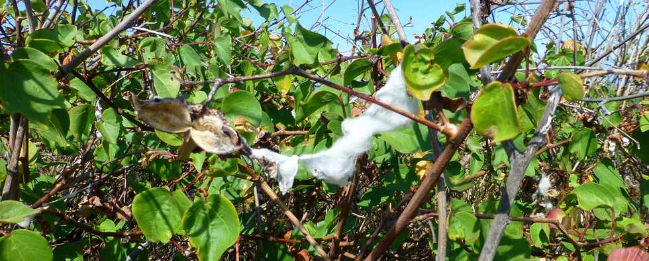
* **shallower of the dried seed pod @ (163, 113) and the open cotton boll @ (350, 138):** dried seed pod
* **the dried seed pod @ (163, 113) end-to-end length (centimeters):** 3
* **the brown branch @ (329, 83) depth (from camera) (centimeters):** 30
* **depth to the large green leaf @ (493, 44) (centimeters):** 26
